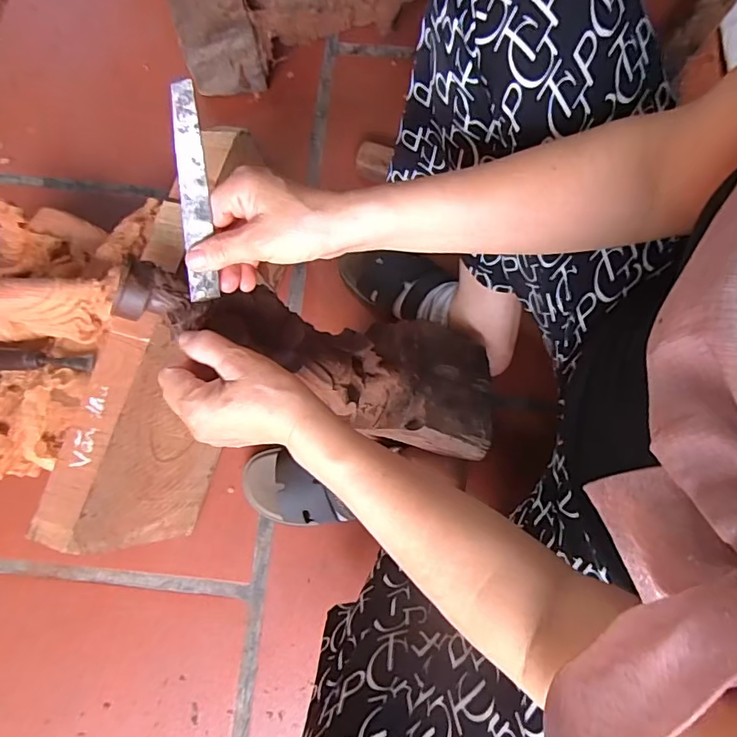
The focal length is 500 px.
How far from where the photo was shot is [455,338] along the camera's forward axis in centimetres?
52.5

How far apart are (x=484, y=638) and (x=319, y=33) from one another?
754 mm

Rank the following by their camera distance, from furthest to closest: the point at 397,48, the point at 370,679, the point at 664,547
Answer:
1. the point at 397,48
2. the point at 370,679
3. the point at 664,547

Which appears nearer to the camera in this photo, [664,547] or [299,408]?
[664,547]

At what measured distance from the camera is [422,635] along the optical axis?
1.290 feet

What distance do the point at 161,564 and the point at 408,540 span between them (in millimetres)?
429

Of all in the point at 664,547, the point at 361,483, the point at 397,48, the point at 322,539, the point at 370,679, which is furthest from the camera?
the point at 397,48

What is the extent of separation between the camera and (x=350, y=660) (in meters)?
0.405

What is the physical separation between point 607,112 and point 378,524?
328 mm

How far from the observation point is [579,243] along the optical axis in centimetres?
33.8

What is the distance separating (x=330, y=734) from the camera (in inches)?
14.28

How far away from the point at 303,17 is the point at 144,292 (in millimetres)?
494

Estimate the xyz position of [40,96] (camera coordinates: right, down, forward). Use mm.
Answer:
(-484, -403, 743)

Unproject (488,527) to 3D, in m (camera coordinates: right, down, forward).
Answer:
(0.075, 0.099, 0.312)

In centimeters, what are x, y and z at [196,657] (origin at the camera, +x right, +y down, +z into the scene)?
(-20.3, 34.1, 59.7)

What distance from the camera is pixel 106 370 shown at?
1.407 feet

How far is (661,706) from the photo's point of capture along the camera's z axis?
0.451 feet

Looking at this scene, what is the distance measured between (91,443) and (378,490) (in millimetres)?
253

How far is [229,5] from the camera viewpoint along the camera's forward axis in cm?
65.1

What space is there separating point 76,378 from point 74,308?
68 mm

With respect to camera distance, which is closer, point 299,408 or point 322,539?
point 299,408

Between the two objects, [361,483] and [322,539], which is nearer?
[361,483]

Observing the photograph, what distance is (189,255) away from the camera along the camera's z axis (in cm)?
34.5
